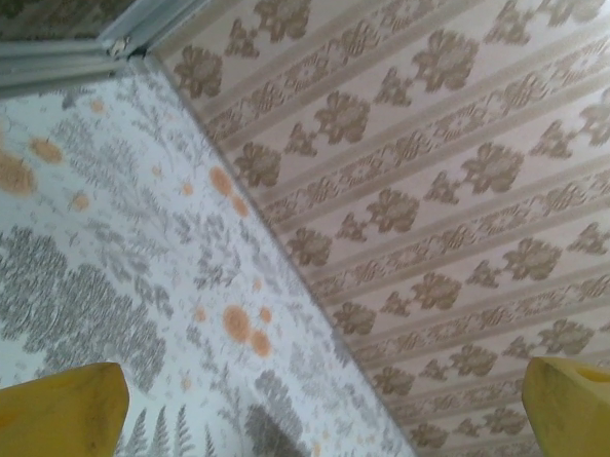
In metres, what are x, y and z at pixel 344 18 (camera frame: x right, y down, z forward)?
(0.045, -0.239, 0.454)

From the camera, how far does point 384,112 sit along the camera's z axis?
48.8 cm

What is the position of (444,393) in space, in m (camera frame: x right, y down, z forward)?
(0.233, 0.277, 0.658)

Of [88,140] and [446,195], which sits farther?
[446,195]

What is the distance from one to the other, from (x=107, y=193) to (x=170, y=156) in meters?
0.105

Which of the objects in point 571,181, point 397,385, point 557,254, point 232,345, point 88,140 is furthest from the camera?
point 397,385

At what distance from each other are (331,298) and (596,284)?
365mm

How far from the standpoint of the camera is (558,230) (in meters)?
0.495

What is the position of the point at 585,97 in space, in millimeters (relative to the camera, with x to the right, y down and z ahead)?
(308, -144, 426)

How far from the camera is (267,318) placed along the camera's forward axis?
479 millimetres

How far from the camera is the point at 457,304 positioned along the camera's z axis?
578 millimetres

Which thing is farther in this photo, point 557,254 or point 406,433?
point 406,433

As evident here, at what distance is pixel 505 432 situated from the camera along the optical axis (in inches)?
26.07

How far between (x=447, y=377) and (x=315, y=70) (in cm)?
51.2

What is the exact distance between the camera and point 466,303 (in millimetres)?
574

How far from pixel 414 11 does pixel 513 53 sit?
0.118m

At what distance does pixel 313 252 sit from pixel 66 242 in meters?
0.354

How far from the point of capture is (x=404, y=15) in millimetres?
437

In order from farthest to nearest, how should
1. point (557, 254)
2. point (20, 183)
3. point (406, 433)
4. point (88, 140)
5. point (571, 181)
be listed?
point (406, 433)
point (557, 254)
point (571, 181)
point (88, 140)
point (20, 183)

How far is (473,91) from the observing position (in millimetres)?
452

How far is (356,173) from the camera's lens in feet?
1.741

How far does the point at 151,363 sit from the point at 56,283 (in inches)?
3.74

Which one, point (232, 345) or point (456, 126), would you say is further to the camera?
point (456, 126)
